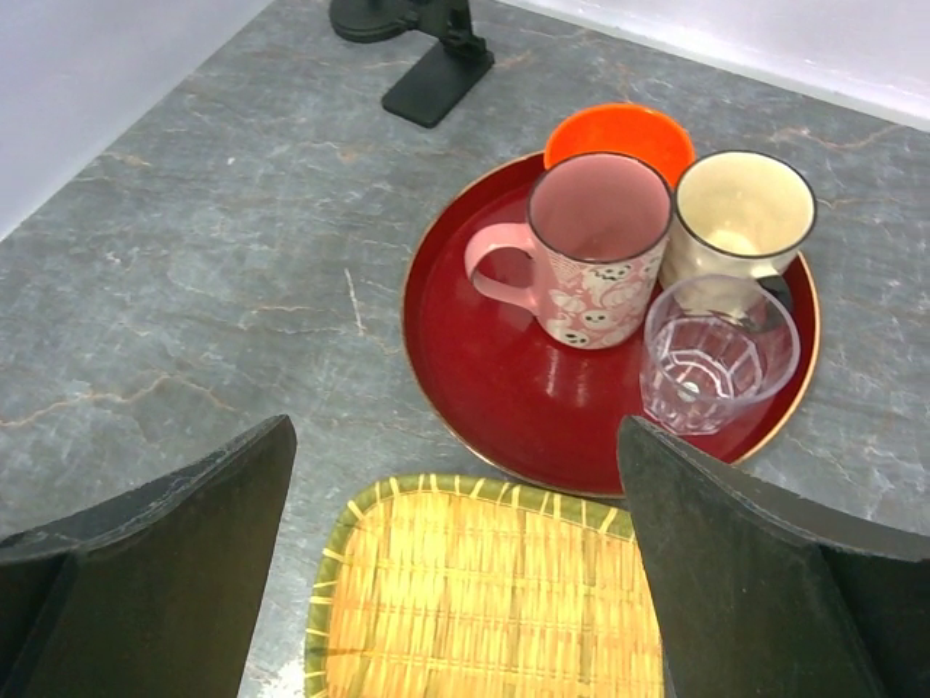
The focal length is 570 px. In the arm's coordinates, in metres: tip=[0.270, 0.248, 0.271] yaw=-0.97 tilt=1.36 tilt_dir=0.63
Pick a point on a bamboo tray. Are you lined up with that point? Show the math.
Bamboo tray: pixel (480, 611)
Where the gripper would land if lowered straight down: (511, 562)
Gap right in the image ≈ -0.021 m
Gap up in the image ≈ -0.028 m
Image right, in the arm's axes = (cos(yaw), sin(yaw)) = (cos(-0.97), sin(-0.97)) = (0.565, -0.825)
Image up, in the arm's axes = (-sin(yaw), cos(yaw)) = (0.825, 0.565)
Move = gap right * image right + gap up * image up = -0.021 * (0.565, -0.825) + (-0.028) * (0.825, 0.565) = (-0.035, 0.002) m
Target = tip + move = (0.270, 0.248) + (-0.035, 0.002) = (0.235, 0.250) m
Length of the move = sqrt((-0.035)^2 + 0.002^2) = 0.035 m
Lined up (within 0.02 m)? 0.035 >= 0.02, so no
